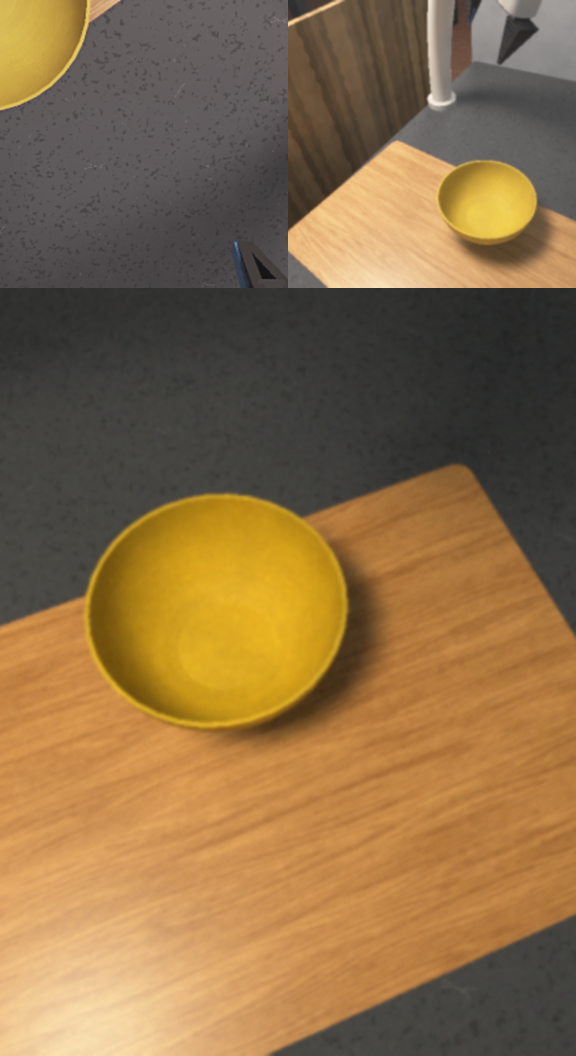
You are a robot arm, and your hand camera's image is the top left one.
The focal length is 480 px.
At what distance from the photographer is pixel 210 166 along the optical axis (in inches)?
24.45

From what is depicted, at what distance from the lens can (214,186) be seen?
63.8 cm

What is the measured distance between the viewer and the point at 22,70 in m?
0.452

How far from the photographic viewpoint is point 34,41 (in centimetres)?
45.7

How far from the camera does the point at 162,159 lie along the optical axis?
0.595 metres

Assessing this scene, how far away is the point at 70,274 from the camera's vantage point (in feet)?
2.088

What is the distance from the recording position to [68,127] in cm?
53.8

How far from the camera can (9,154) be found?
532 mm

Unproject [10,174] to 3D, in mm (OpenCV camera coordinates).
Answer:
(-153, 35, 544)

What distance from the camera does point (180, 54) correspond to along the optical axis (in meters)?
0.537
